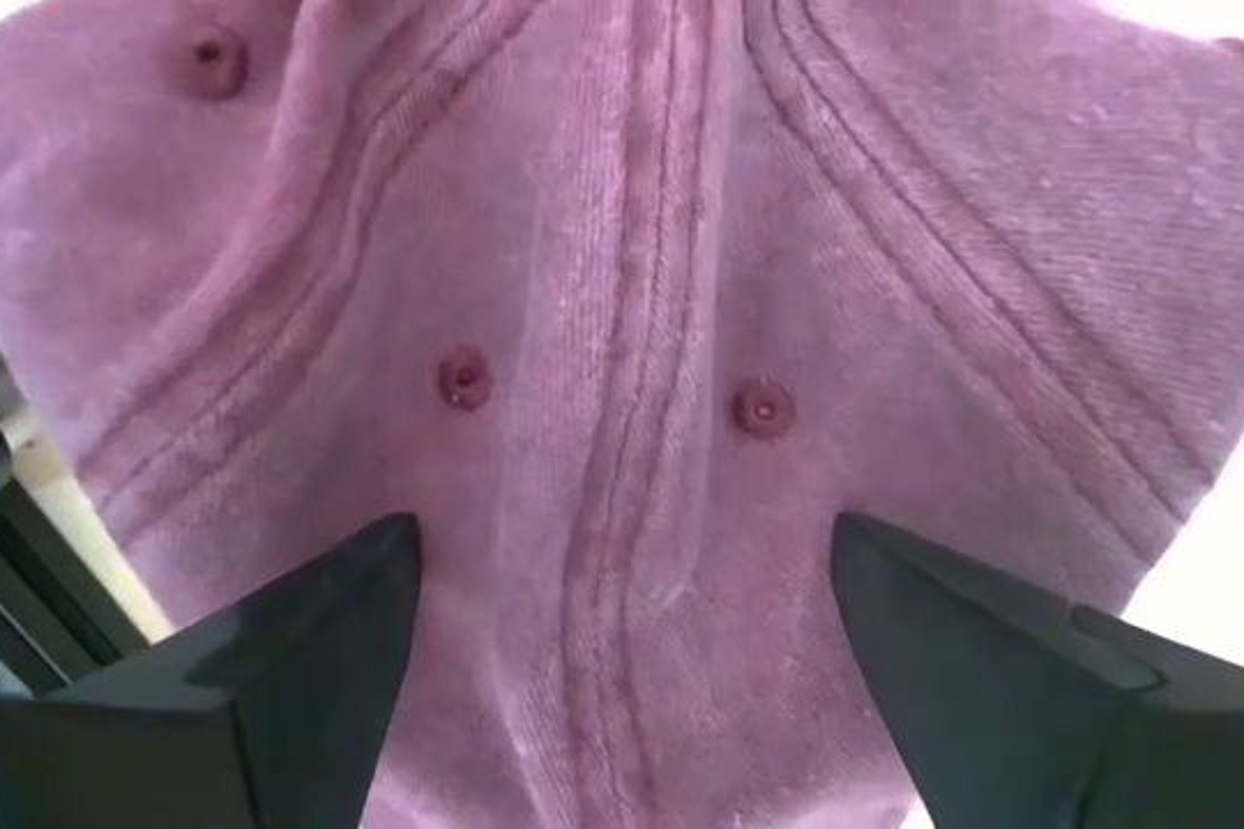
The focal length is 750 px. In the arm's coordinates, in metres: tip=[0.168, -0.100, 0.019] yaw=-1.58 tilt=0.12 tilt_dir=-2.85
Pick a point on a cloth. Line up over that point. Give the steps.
Cloth: pixel (627, 284)
Going straight down, the gripper lands at: (632, 551)
Error right in the image ≈ -0.002 m
Error up in the image ≈ 0.040 m
Image right, in the arm's axes = (cos(yaw), sin(yaw)) = (cos(-1.58), sin(-1.58)) = (-0.009, -1.000)
Image up, in the arm's axes = (-sin(yaw), cos(yaw)) = (1.000, -0.009)
Move = error right × image right + error up × image up = -0.002 × (-0.009, -1.000) + 0.040 × (1.000, -0.009) = (0.040, 0.002) m
Goal = tip + move = (0.168, -0.100) + (0.040, 0.002) = (0.208, -0.098) m
Length of the move = √(0.040² + 0.002²) = 0.040 m
Already lined up (within 0.02 m)? 0.040 ≥ 0.02, so no
